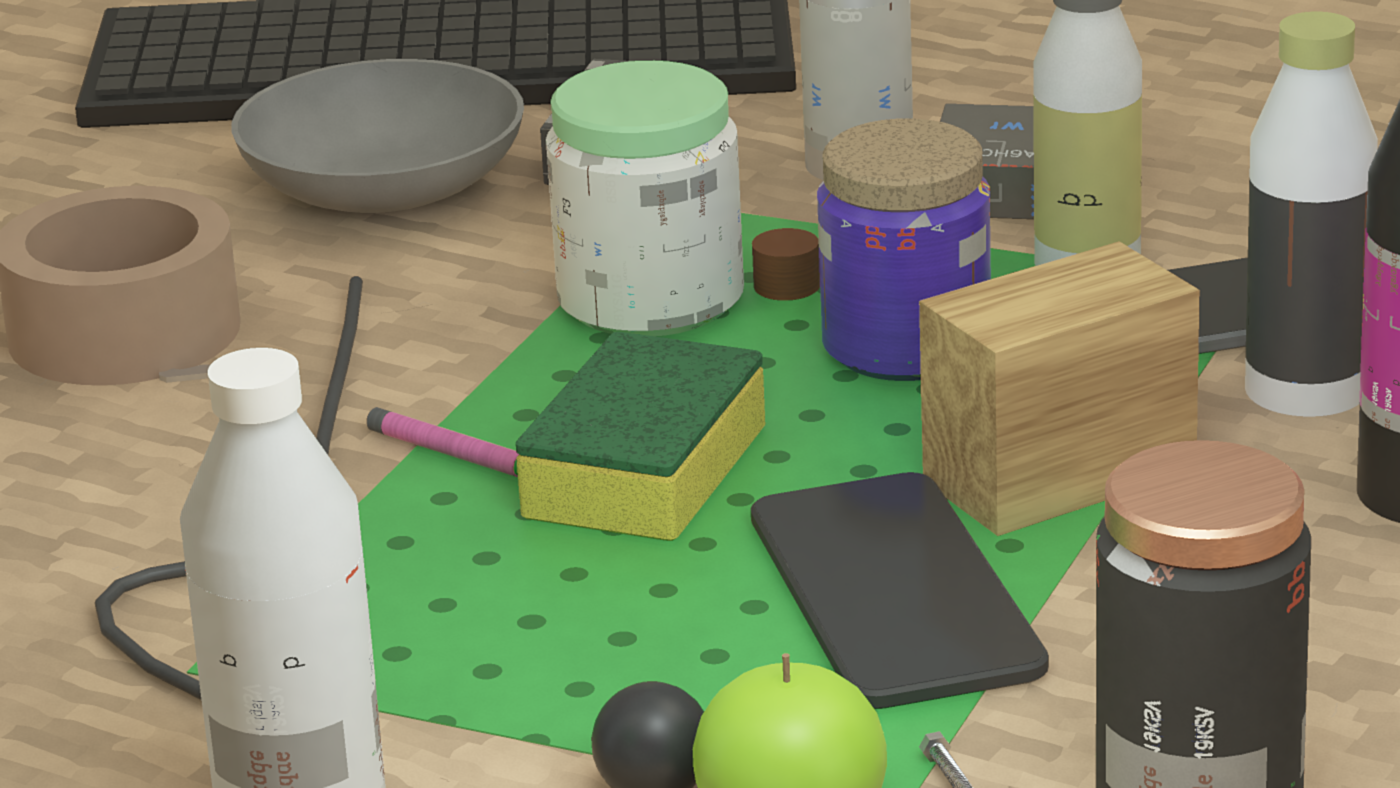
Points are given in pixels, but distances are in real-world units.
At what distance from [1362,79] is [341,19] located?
0.520 m

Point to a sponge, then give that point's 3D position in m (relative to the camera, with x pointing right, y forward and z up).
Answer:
(641, 435), at (-0.023, 1.537, -0.016)

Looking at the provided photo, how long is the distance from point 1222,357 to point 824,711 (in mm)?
408

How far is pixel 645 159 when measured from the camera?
1654 mm

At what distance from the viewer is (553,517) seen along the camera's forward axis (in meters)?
1.546

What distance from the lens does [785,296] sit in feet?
5.637

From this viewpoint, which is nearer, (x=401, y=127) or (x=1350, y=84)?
(x=1350, y=84)

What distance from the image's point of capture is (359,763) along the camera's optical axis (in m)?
1.340

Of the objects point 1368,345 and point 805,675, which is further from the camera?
point 1368,345

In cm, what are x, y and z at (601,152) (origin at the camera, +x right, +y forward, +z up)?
(-4.2, 165.4, 10.3)

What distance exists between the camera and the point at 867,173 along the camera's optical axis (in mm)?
1608

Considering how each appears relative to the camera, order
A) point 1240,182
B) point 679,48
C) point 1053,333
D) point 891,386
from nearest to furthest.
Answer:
point 1053,333
point 891,386
point 1240,182
point 679,48

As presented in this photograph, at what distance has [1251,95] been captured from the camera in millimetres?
1901

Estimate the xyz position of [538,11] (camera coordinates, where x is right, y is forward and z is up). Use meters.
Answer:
(-0.083, 1.997, 0.197)

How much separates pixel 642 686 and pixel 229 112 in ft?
2.151

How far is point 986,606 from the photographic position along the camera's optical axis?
57.51 inches

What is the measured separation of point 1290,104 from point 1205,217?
0.752 ft

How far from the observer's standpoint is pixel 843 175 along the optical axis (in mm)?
1611
